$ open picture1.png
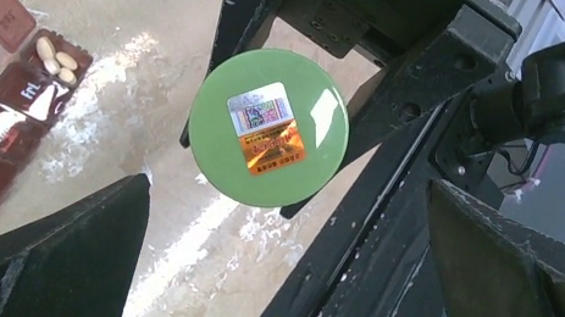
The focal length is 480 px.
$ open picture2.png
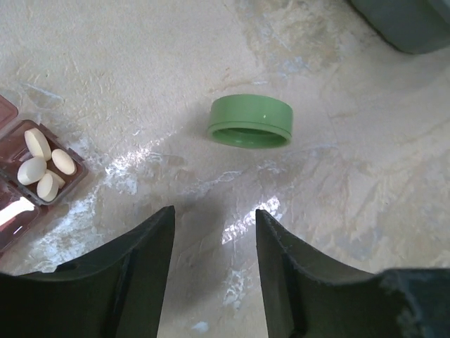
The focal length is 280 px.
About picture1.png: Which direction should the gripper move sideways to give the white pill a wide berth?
right

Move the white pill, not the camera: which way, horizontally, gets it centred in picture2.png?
right

